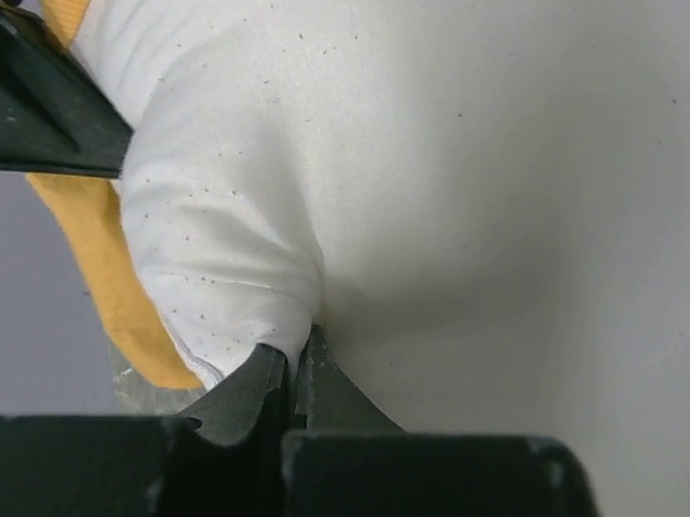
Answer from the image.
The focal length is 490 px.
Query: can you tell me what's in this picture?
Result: it's a close-up of a black gripper pinching white fabric with small dark specks, with some yellow-orange material and a grey surface at the left.
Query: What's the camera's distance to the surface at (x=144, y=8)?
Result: 15.7 cm
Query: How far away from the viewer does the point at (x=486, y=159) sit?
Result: 15.8 cm
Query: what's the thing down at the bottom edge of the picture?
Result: black gripper jaws
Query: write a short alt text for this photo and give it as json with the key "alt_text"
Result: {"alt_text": "black gripper jaws pinching a fold of white speckled fabric, with mustard-yellow material behind it"}
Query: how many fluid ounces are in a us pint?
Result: there are 16 us fluid ounces in a us pint.
